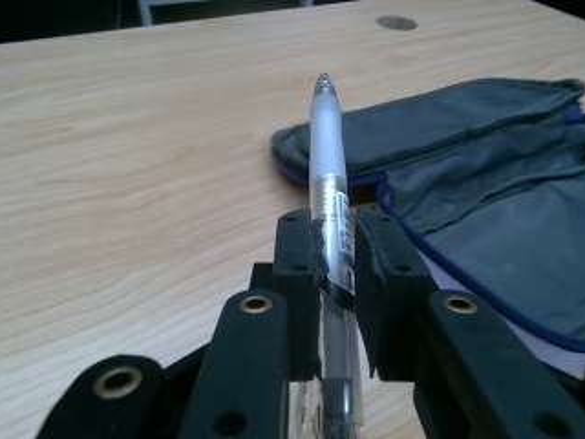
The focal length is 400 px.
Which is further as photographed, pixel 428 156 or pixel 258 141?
pixel 258 141

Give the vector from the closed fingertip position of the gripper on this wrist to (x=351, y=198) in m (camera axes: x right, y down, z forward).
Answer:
(0.027, -0.021, 0.138)

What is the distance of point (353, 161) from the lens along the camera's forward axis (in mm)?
222

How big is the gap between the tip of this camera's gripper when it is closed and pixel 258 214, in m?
0.127

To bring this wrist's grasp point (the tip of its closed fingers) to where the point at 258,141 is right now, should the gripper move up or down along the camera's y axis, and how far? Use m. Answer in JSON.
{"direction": "up", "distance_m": 0.064}

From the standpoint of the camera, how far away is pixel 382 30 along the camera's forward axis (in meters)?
0.462

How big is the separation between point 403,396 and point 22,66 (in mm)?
410

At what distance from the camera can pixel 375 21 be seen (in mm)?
480

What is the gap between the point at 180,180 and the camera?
0.838 ft

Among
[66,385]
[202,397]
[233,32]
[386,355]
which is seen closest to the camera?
[202,397]

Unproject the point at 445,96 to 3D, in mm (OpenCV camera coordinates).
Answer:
(119, -97, 309)

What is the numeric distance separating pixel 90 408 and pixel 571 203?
11.06 inches

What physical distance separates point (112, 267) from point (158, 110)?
157 millimetres

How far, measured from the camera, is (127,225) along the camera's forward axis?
0.739 ft

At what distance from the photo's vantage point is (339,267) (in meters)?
0.100

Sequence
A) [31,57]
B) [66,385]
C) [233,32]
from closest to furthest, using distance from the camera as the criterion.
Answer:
[66,385] → [31,57] → [233,32]

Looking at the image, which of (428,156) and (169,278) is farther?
(428,156)

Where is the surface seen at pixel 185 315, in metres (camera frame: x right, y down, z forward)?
(-0.050, 0.045, 0.187)

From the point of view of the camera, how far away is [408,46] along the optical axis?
43.0 cm

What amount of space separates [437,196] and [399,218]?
32 millimetres

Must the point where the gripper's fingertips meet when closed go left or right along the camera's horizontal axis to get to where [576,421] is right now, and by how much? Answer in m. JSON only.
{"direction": "right", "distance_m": 0.023}

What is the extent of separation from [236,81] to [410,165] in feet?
0.642

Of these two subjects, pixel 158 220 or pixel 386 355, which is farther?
pixel 158 220

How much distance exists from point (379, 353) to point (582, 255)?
19.8 centimetres

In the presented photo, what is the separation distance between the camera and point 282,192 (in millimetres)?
251

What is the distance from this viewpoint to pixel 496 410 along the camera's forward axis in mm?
48

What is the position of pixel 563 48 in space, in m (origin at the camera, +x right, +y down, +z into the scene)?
(0.309, -0.195, 0.446)
